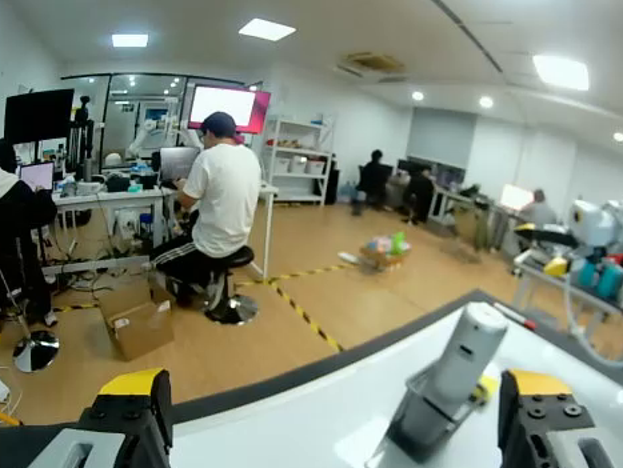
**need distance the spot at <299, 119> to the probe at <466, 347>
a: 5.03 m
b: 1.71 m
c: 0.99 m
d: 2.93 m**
a: 5.03 m

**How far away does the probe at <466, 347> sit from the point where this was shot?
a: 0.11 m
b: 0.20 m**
b: 0.20 m

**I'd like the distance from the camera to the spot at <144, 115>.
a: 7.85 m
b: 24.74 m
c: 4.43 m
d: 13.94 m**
c: 4.43 m

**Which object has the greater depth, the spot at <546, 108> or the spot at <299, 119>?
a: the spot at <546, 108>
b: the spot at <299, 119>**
b: the spot at <299, 119>

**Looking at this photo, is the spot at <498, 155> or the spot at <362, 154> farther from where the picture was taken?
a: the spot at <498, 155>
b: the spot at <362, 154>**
b: the spot at <362, 154>

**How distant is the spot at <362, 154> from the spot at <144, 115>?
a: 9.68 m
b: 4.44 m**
b: 4.44 m

